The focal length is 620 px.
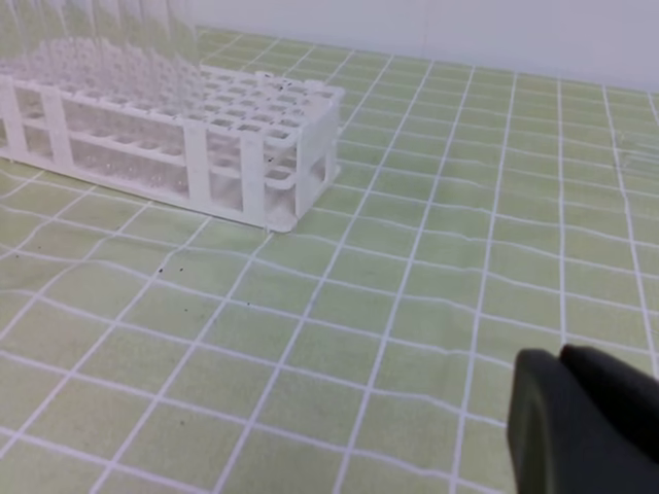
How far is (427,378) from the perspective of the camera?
317mm

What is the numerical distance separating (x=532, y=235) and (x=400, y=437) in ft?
0.68

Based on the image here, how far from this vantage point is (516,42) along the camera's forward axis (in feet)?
2.34

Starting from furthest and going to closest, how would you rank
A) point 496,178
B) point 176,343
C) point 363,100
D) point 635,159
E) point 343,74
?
1. point 343,74
2. point 363,100
3. point 635,159
4. point 496,178
5. point 176,343

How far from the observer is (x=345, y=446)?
28.1 centimetres

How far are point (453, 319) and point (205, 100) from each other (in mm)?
231

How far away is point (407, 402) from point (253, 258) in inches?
5.54

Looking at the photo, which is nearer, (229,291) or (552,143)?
(229,291)

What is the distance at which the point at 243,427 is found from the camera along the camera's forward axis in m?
0.29

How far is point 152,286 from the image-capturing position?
36.5 cm

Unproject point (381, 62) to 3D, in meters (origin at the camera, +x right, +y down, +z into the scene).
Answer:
(0.072, -0.231, 0.716)

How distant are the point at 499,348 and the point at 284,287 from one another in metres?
0.13

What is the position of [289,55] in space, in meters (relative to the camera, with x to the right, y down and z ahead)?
(-0.033, -0.240, 0.719)

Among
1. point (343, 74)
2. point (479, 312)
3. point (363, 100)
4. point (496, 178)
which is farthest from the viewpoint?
point (343, 74)

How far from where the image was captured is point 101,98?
42.9 cm

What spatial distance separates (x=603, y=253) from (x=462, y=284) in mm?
110

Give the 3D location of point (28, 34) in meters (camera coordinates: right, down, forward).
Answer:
(-0.213, -0.169, 0.463)

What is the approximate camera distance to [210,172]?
432mm

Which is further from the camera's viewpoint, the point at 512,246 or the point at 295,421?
the point at 512,246

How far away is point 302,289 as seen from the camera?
371 mm

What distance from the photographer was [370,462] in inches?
10.83

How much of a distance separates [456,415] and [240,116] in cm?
23.4

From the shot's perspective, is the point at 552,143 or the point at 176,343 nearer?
the point at 176,343
